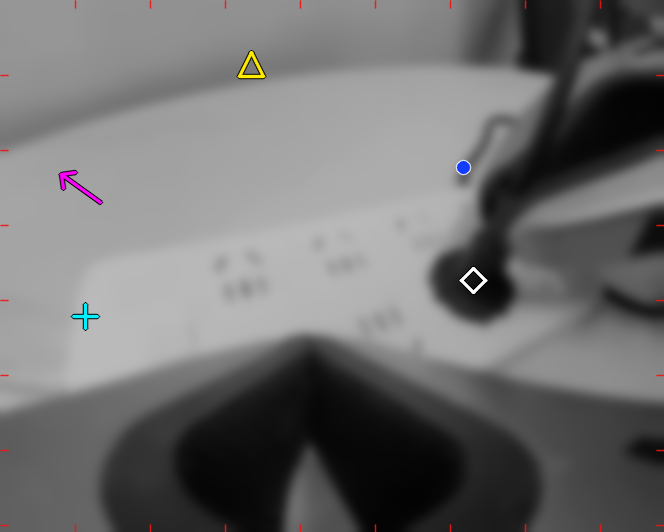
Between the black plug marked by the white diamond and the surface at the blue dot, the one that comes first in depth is the black plug marked by the white diamond.
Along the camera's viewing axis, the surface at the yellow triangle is 364 millimeters out.
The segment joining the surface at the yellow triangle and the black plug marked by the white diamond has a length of 356 millimeters.
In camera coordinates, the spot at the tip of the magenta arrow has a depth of 215 millimeters.
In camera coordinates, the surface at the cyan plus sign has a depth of 129 millimeters.
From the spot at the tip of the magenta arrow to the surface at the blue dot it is 301 millimeters.
